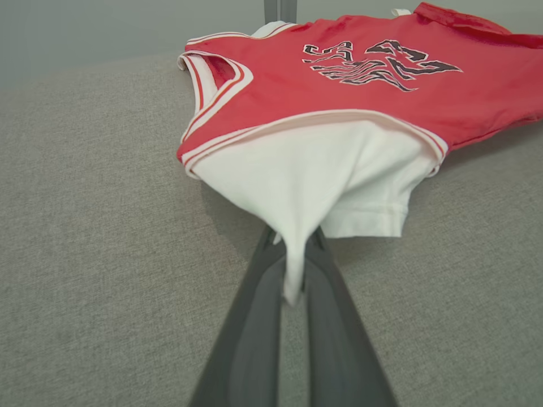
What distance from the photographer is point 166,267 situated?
17.6cm

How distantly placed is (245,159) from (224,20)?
632mm

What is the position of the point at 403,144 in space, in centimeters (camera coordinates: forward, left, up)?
(14.9, -7.3, 3.3)

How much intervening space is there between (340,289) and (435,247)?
14.4 cm

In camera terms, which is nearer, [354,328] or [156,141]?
[354,328]

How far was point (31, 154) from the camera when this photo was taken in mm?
239

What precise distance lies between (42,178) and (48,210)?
3.8 centimetres

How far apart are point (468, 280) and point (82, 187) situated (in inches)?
11.02

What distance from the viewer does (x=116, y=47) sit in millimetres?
593

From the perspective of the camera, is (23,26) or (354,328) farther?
(23,26)

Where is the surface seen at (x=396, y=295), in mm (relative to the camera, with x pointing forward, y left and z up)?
(166, -77, -56)

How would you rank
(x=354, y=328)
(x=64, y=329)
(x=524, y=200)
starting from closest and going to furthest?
1. (x=354, y=328)
2. (x=64, y=329)
3. (x=524, y=200)

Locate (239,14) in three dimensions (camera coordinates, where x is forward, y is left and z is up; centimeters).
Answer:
(61.6, 7.3, 43.4)

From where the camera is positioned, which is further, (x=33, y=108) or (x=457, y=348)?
(x=33, y=108)

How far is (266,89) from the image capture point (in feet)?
0.79

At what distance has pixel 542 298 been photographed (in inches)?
6.54

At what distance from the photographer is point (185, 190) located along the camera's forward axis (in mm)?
208

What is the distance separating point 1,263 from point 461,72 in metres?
0.43

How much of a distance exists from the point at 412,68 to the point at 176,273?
12.00 inches

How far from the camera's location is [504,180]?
210 millimetres

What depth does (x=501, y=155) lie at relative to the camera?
8.82 inches

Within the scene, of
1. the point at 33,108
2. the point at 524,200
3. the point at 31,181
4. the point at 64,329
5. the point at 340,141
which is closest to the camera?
the point at 340,141

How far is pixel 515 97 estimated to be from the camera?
0.781 feet
